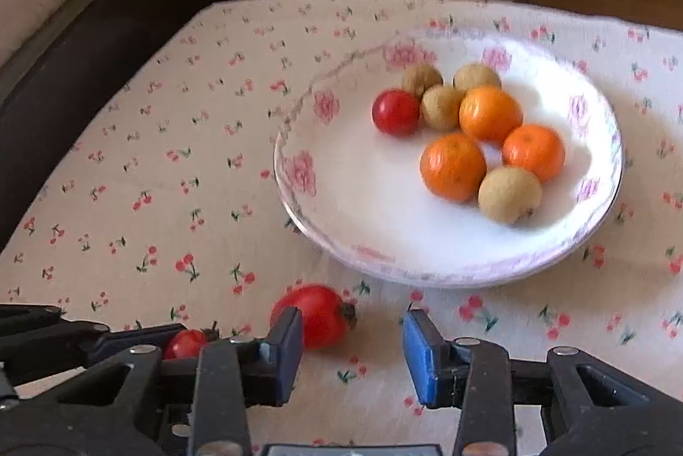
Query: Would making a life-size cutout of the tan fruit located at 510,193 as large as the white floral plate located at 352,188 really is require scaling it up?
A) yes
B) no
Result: A
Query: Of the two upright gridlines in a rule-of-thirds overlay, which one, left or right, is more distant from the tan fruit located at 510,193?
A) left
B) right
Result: A
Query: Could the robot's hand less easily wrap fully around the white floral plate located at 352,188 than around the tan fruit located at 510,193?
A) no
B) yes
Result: B
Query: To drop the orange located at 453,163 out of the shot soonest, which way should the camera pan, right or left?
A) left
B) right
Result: A
